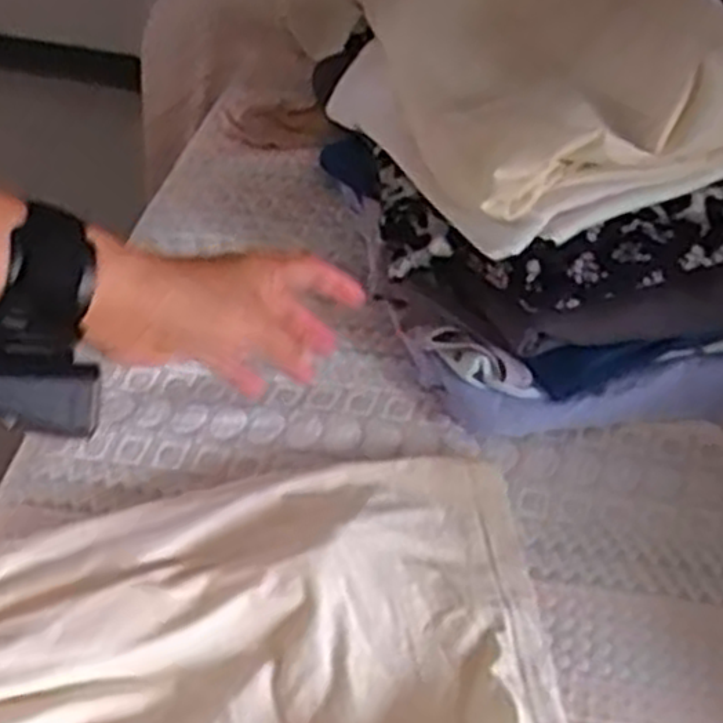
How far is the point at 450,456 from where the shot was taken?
57.5cm

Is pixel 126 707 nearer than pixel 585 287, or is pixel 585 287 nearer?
pixel 126 707

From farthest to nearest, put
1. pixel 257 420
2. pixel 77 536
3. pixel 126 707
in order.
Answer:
pixel 257 420, pixel 77 536, pixel 126 707

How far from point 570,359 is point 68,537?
30.2cm

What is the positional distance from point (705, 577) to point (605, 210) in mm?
211

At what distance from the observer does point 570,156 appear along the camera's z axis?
55.4cm

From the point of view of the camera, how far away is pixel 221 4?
0.866 meters

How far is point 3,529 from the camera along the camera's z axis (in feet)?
1.823

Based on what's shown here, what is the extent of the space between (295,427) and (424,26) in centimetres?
30.0

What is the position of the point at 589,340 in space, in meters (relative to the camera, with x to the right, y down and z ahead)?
(0.133, -0.012, 0.582)

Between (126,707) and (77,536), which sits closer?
(126,707)

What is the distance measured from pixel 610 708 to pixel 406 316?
26.5 centimetres

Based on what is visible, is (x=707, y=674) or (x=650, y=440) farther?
(x=650, y=440)

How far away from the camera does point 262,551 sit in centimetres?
52.8

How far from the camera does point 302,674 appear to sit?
0.492 m

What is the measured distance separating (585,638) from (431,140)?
0.299 metres

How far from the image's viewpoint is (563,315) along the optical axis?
57.1cm

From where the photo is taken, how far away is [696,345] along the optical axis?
60.7 cm

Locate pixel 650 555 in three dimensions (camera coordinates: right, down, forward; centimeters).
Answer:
(16.0, 10.8, 55.4)

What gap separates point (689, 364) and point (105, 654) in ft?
1.237

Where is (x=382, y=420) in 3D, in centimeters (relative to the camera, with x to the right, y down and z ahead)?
(1.3, 3.6, 60.8)

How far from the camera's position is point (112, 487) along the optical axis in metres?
0.578

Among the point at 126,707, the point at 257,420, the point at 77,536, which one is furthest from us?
the point at 257,420
